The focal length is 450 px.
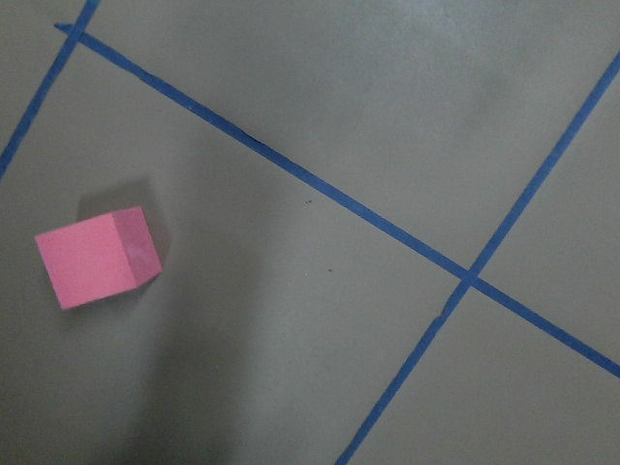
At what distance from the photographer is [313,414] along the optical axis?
41.6 centimetres

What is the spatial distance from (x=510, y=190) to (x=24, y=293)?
44.0 centimetres

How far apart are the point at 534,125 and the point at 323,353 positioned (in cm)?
27.2

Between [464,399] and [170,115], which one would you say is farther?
[464,399]

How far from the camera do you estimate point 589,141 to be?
38.6 centimetres

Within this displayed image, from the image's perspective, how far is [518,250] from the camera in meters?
0.398

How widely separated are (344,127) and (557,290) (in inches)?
9.47

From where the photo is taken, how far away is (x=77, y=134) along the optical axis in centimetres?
38.4

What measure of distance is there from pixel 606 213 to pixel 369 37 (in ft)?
0.848

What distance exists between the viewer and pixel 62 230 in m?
0.336

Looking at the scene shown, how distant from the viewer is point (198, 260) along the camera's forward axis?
15.66 inches

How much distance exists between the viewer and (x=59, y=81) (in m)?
0.378

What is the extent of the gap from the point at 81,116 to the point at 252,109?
14.6 centimetres

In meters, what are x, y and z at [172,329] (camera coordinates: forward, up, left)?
(0.405, -0.089, 0.125)

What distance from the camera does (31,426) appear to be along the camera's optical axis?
0.416 meters

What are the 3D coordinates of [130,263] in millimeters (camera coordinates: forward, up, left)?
(341, -25, 138)

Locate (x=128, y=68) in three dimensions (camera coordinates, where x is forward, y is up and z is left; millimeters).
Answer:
(377, 137, 154)

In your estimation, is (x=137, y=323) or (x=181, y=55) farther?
(x=137, y=323)

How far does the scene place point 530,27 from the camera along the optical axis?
374mm

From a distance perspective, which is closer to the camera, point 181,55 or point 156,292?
point 181,55

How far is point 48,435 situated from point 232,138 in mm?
326
